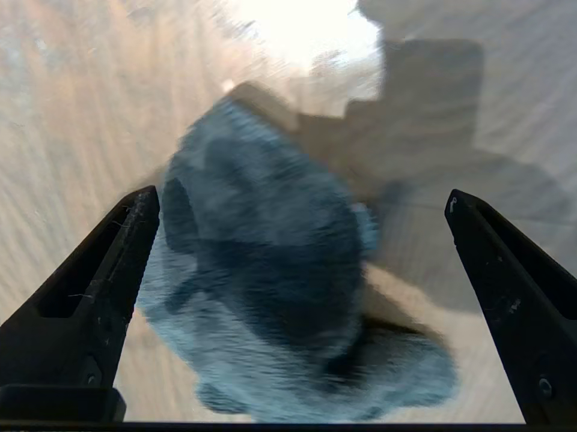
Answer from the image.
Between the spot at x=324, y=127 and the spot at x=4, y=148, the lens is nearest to the spot at x=324, y=127.
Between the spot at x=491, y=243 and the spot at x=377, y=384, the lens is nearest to the spot at x=491, y=243.
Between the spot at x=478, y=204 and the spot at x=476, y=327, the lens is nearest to the spot at x=478, y=204.
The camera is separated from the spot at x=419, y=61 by 121mm.
